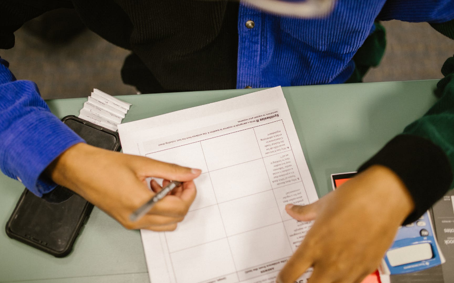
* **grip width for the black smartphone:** 3.1 inches
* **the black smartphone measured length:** 6.1 inches
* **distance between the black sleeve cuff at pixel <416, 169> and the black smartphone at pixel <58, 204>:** 15.0 inches
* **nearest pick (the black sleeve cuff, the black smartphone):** The black sleeve cuff
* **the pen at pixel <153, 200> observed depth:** 13.2 inches
